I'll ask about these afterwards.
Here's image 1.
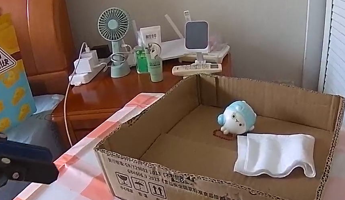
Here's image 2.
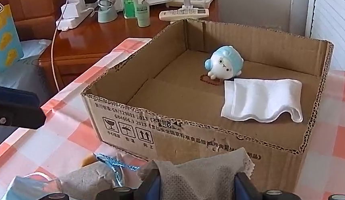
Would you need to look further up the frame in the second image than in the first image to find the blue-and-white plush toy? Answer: yes
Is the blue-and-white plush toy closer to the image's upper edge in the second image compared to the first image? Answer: yes
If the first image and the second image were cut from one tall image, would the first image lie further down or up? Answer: up
